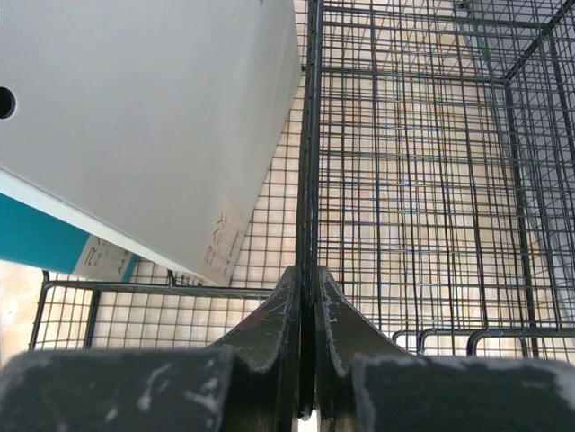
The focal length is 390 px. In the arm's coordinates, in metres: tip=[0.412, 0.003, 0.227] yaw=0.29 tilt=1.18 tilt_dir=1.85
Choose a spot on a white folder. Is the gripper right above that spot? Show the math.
White folder: pixel (136, 117)
Going straight down, the gripper lands at: (302, 313)
Error right in the image ≈ -0.074 m
Error up in the image ≈ 0.064 m
Image right, in the arm's axes = (cos(yaw), sin(yaw)) = (cos(0.29), sin(0.29)) = (0.958, 0.286)
Image up, in the arm's axes = (-sin(yaw), cos(yaw)) = (-0.286, 0.958)
Move = error right · image right + error up · image up = -0.074 · (0.958, 0.286) + 0.064 · (-0.286, 0.958) = (-0.089, 0.040) m
Goal = tip + move = (0.412, 0.003) + (-0.089, 0.040) = (0.323, 0.043) m
Distance to move = √((-0.089)² + 0.040²) = 0.098 m
Lined up (within 0.02 m)? 0.098 ≥ 0.02, so no
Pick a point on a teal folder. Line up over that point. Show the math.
Teal folder: pixel (1, 234)
Going straight down, the gripper lands at: (302, 313)
Error right in the image ≈ -0.171 m
Error up in the image ≈ 0.030 m
Image right, in the arm's axes = (cos(yaw), sin(yaw)) = (cos(0.29), sin(0.29)) = (0.958, 0.286)
Image up, in the arm's axes = (-sin(yaw), cos(yaw)) = (-0.286, 0.958)
Move = error right · image right + error up · image up = -0.171 · (0.958, 0.286) + 0.030 · (-0.286, 0.958) = (-0.172, -0.020) m
Goal = tip + move = (0.412, 0.003) + (-0.172, -0.020) = (0.240, -0.017) m
Distance to move = √((-0.172)² + (-0.020)²) = 0.173 m
Lined up before the move (within 0.02 m)? 0.173 ≥ 0.02, so no
